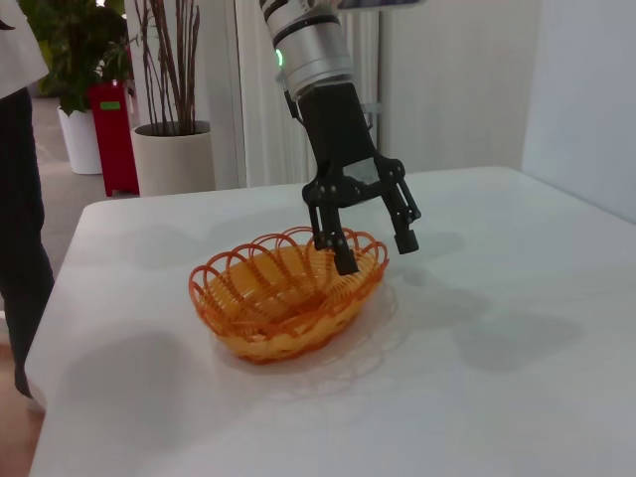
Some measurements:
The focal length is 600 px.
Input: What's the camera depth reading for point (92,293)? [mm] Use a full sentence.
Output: Seen from the camera, point (92,293) lies at a depth of 530 millimeters.
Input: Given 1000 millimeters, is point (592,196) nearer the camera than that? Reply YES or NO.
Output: YES.
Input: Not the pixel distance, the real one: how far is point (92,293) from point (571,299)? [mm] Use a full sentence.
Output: The distance separating point (92,293) and point (571,299) is roughly 406 millimeters.
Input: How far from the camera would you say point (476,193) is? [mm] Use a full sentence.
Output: The range from the camera to point (476,193) is 771 millimeters.
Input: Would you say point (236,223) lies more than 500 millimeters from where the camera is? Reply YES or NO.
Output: YES.
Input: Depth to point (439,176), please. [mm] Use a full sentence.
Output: In this image, the depth of point (439,176) is roughly 848 millimeters.
